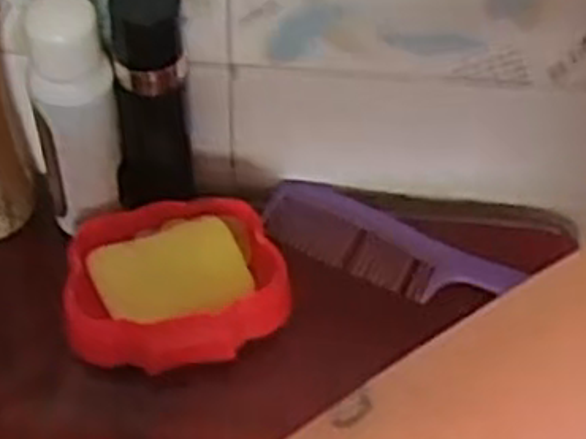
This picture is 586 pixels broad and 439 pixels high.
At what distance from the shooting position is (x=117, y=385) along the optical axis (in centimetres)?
58.8

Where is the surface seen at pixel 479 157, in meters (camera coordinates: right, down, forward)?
(0.105, -0.035, 0.628)

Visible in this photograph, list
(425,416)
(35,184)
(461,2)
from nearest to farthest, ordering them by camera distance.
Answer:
(425,416) < (461,2) < (35,184)

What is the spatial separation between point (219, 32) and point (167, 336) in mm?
159

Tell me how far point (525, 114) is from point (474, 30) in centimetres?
6.5

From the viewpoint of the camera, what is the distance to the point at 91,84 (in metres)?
0.542

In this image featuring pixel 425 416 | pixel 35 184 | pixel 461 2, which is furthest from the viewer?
pixel 35 184

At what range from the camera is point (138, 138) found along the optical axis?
0.619m

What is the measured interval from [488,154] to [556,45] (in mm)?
82

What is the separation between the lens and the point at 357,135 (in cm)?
62.1

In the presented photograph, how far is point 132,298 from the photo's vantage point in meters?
0.602

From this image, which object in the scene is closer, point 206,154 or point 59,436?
point 59,436

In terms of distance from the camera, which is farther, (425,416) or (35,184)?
(35,184)

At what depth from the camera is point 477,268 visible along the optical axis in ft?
2.055

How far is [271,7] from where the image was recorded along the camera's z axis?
559mm

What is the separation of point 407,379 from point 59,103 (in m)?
0.287

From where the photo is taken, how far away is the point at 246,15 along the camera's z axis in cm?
56.3

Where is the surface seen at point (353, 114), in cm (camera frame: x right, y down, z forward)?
(3.3, -5.7, 61.0)

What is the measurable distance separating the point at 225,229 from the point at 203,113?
0.066 meters

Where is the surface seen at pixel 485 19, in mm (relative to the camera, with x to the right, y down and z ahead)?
(96, -99, 558)

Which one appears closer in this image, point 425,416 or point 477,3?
point 425,416

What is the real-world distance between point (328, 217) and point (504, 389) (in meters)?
0.335

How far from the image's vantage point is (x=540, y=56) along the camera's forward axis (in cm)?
57.3
